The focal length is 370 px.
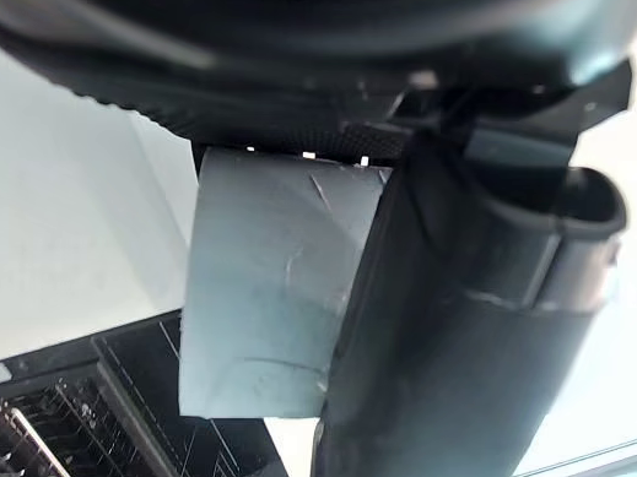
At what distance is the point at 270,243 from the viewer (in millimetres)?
85

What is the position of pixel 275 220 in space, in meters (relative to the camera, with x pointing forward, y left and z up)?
(0.086, 0.010, 0.004)

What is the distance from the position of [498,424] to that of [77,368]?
0.394m

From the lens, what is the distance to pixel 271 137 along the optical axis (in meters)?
0.074

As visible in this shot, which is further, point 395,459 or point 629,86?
point 395,459

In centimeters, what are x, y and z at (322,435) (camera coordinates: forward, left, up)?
(8.9, -0.1, -4.7)

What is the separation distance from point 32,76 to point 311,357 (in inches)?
10.13

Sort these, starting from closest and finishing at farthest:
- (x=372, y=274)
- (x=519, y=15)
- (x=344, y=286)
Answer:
1. (x=519, y=15)
2. (x=372, y=274)
3. (x=344, y=286)

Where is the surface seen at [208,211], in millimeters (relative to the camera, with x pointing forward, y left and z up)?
(86, 25, 6)

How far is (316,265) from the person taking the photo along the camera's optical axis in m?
0.085

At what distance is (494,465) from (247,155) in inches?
3.14

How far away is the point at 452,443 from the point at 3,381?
0.439 meters

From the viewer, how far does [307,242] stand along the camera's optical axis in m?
0.086

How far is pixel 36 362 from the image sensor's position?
346 mm

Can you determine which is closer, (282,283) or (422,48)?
(422,48)

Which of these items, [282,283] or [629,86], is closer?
[629,86]

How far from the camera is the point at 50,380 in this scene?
0.358m

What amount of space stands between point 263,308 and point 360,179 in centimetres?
3.8

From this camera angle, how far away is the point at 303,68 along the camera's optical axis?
46mm

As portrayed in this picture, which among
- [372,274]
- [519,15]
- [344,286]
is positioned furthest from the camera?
[344,286]

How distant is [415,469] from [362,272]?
0.036 meters

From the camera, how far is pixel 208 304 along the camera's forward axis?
0.086 metres

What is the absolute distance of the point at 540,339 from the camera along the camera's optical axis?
0.050 m
